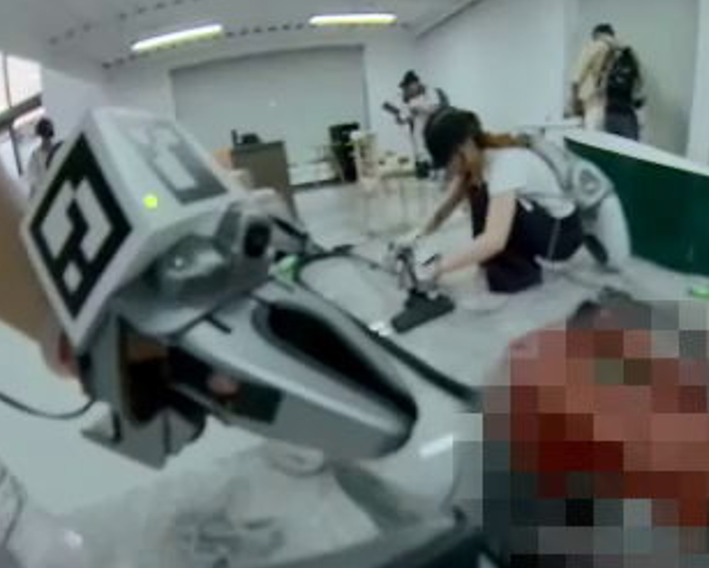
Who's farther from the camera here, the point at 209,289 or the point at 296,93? The point at 296,93
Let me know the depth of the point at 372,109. Approximately 6.83 meters
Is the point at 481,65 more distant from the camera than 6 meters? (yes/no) No
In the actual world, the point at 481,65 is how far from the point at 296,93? Approximately 3.38 meters
